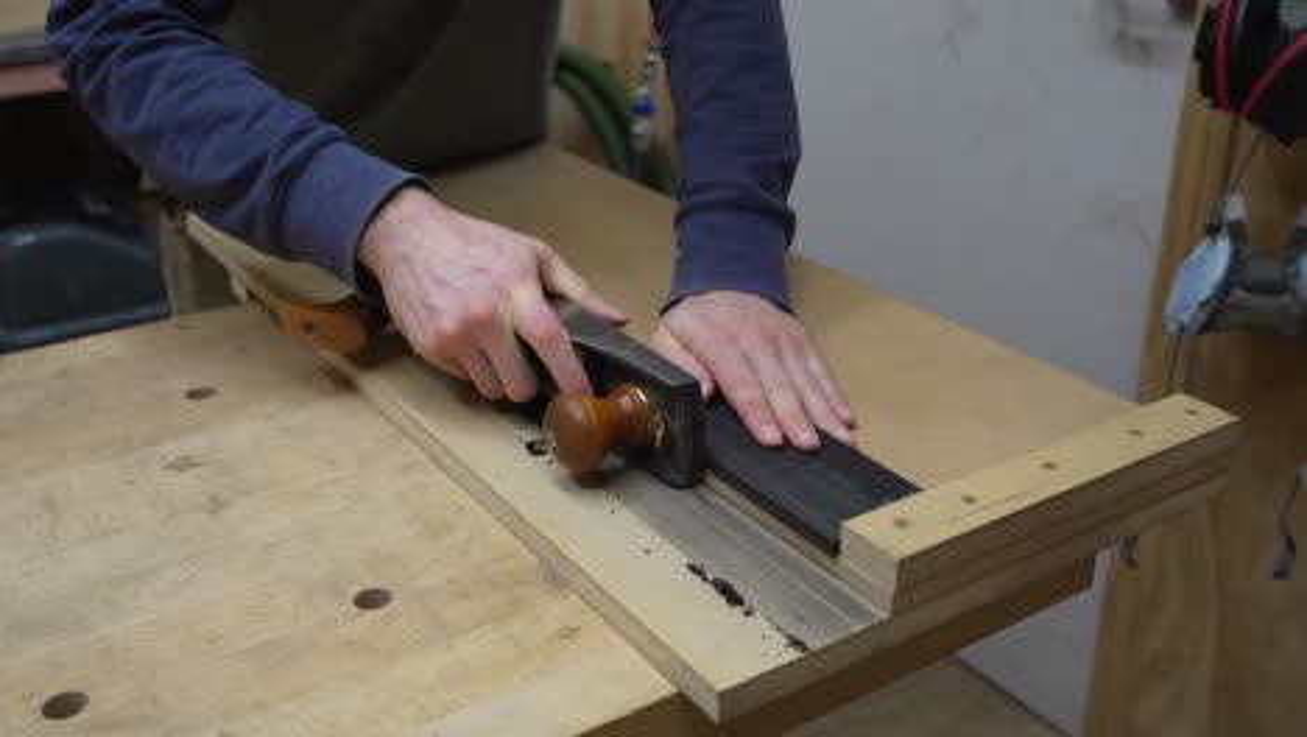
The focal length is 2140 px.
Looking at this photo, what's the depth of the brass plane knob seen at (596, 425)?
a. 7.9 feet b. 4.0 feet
b
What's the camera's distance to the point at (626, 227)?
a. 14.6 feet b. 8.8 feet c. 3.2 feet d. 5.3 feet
d
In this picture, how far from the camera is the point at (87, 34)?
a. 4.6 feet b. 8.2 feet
a
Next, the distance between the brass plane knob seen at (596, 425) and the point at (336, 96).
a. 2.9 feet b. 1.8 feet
b
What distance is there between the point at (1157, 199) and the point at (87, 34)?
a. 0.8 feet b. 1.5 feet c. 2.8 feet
c
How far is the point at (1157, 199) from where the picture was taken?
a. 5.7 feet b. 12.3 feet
a
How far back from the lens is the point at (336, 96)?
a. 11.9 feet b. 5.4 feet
b
